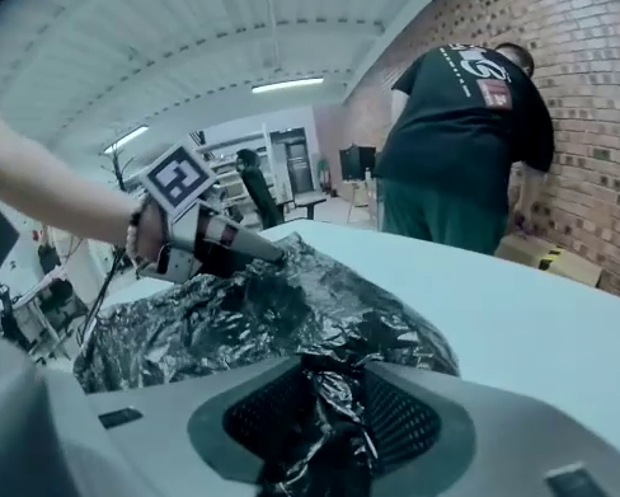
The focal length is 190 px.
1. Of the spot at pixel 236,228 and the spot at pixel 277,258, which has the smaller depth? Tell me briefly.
Going with the spot at pixel 236,228.
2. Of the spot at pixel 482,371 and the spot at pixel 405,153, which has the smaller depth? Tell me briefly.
Going with the spot at pixel 482,371.
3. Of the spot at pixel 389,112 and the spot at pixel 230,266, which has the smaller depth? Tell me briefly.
Going with the spot at pixel 230,266.
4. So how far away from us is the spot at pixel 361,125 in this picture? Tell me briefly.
The spot at pixel 361,125 sits about 308.5cm away.
